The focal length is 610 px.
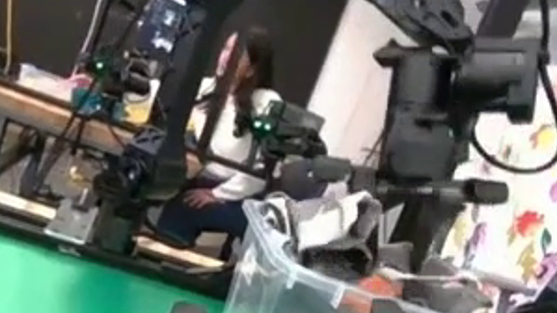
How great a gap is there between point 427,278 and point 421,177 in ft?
0.303

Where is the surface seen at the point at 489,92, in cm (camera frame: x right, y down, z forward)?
(18.5, -5.5, 55.9)

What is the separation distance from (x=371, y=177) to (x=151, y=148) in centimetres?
27.7

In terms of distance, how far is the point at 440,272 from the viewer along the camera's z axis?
562 mm

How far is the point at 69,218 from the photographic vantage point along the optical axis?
0.808 metres

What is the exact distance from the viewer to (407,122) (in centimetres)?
56.8

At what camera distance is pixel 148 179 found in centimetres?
73.4

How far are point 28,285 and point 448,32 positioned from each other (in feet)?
1.688

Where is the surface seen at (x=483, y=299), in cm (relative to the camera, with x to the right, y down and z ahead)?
(17.4, 12.2, 51.9)

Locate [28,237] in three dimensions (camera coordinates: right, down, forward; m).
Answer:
(-0.344, 0.110, 0.799)

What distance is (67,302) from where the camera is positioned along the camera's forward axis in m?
0.654

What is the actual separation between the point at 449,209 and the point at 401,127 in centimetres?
8.9

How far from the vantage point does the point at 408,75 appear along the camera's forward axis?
1.896ft

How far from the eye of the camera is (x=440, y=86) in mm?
572

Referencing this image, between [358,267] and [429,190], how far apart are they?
0.100 metres

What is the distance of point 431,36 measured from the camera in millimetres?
577

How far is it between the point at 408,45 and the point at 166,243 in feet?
1.675

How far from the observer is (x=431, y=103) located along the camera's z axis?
569mm

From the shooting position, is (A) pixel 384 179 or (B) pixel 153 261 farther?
(B) pixel 153 261
